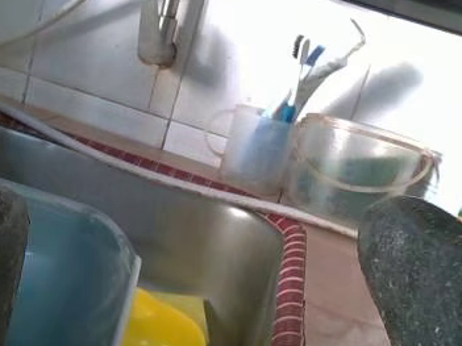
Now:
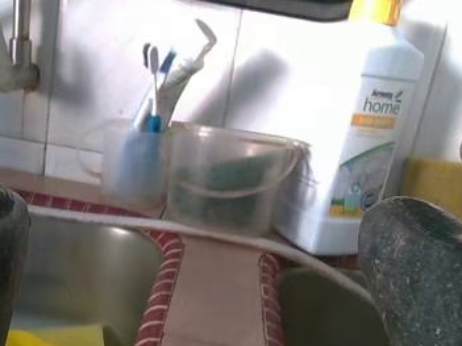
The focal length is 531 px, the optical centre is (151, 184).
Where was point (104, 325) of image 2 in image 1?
[204, 299]
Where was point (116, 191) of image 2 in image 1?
[238, 172]
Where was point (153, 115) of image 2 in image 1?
[289, 104]
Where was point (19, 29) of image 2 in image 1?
[168, 7]
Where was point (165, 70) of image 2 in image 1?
[310, 63]
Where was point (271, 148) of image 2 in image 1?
[408, 151]
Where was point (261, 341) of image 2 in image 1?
hidden
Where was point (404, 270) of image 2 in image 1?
on the gripper
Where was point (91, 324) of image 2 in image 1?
[193, 295]
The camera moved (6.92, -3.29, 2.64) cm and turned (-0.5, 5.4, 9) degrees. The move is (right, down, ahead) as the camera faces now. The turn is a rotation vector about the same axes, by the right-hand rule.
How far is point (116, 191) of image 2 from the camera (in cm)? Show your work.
Match in image 1: (238, 172)
Lens distortion: small
With the camera's turn undone = (238, 172) rotated by (0.5, -5.4, -9) degrees = (184, 158)
Parallax in x = 184 - 116 = 68 px
Pixels from centre = 184 - 151 = 33 px
Depth = (focal length * move right - pixels from centre * move ahead) / parallax = (531 * 6.92 - 33 * 2.64) / 68 = (3674.52 - 87.12) / 68 = 3587.4 / 68 = 52.8 cm
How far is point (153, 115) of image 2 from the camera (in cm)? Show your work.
Match in image 1: (289, 104)
Lens distortion: small
With the camera's turn undone = (289, 104) rotated by (0.5, -5.4, -9) degrees = (223, 84)
Parallax in x = 223 - 153 = 70 px
Pixels from centre = 223 - 151 = 72 px
Depth = (focal length * move right - pixels from centre * move ahead) / parallax = (531 * 6.92 - 72 * 2.64) / 70 = (3674.52 - 190.08) / 70 = 3484.44 / 70 = 49.8 cm
